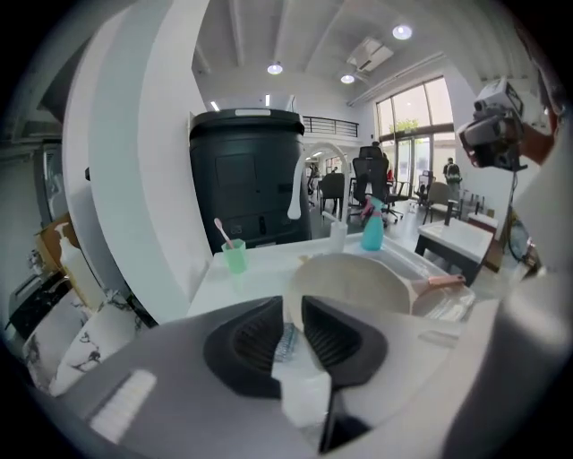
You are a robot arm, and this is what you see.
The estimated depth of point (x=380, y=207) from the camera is 44.8 cm.
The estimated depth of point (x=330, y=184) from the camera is 216.4 cm.
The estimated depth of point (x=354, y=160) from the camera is 183.3 cm.
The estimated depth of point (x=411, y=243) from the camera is 152.5 cm.
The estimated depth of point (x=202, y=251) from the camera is 43.3 cm.
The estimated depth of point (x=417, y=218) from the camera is 228.1 cm.
